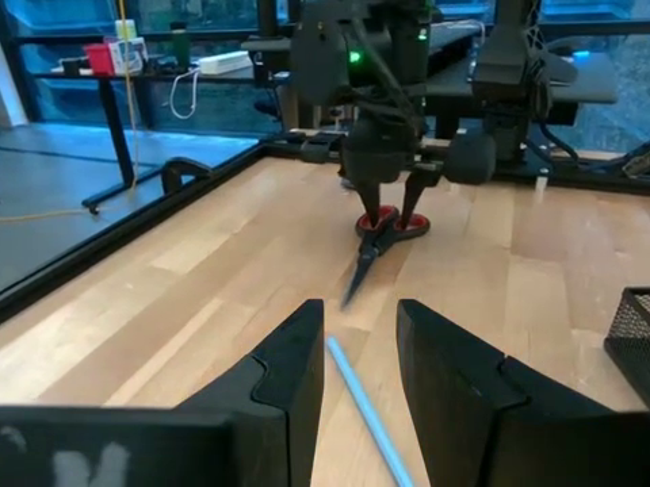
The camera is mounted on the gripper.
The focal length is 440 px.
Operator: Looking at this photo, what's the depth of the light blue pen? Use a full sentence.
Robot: The camera's distance to the light blue pen comes out to 27.3 cm.
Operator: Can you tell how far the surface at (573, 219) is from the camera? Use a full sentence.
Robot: From where the picture was taken, the surface at (573, 219) is about 50.0 cm away.
